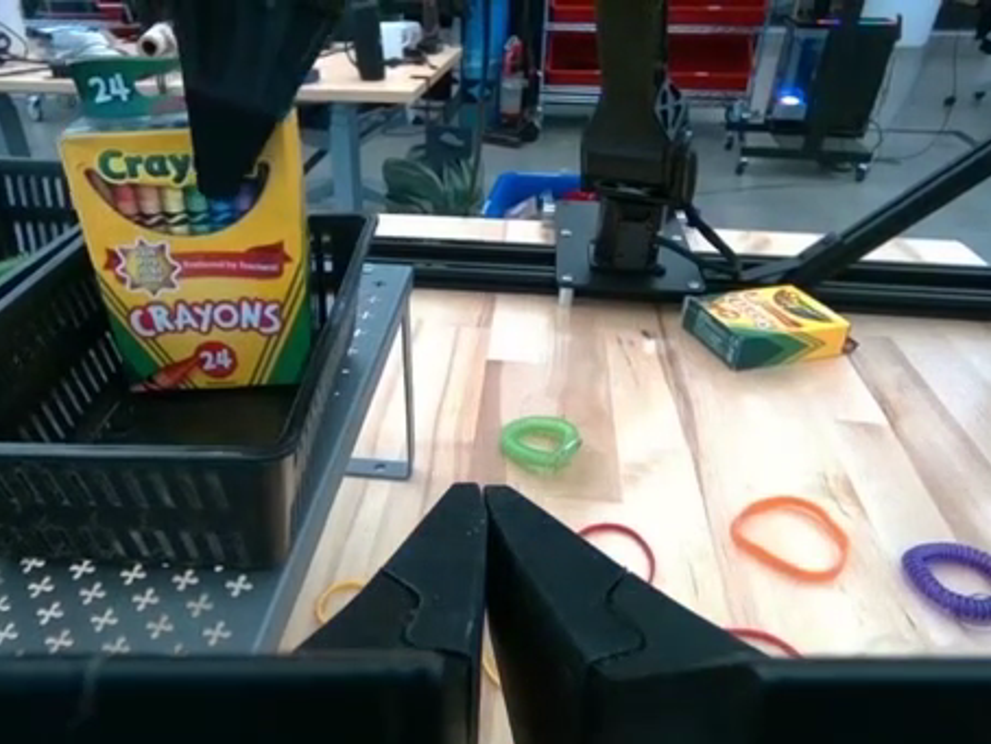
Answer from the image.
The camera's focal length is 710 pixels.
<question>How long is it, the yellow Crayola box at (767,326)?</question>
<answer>110 mm</answer>
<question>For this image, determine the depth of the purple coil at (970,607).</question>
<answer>343 mm</answer>
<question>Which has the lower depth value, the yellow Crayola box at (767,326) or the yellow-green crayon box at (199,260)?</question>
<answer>the yellow-green crayon box</answer>
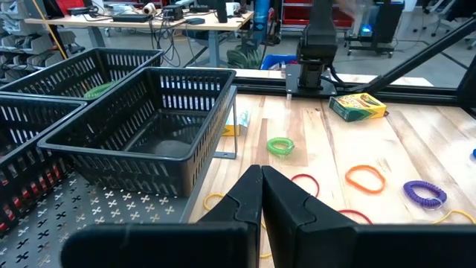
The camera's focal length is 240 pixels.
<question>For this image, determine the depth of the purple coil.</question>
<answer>344 mm</answer>
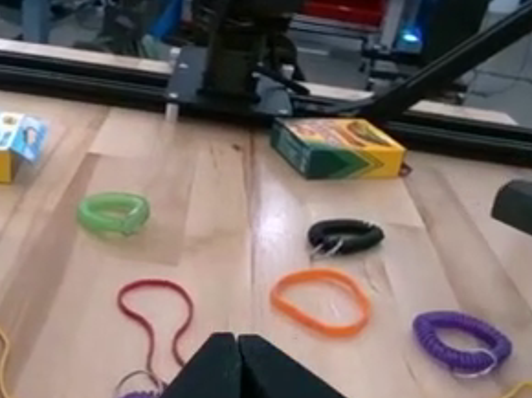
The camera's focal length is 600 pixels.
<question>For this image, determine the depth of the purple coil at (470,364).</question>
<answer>322 mm</answer>
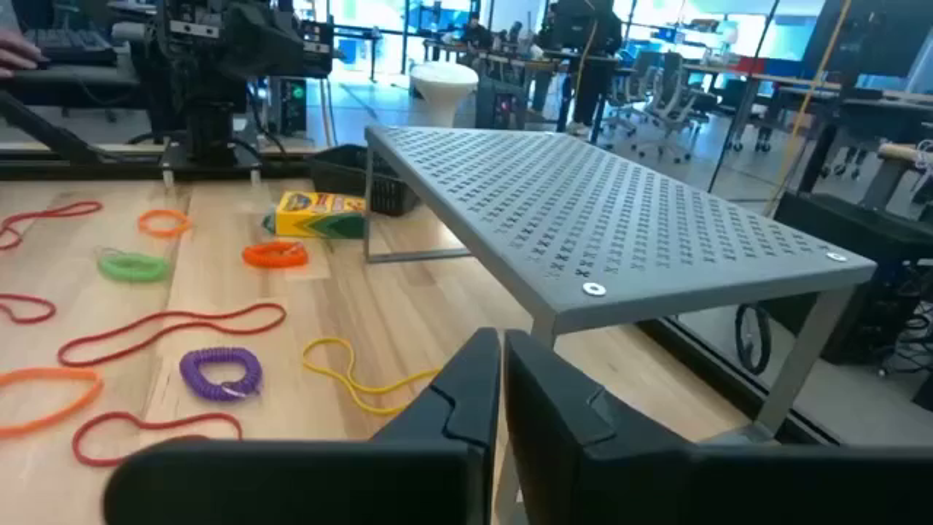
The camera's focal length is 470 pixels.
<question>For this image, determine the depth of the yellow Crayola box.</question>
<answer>517 mm</answer>
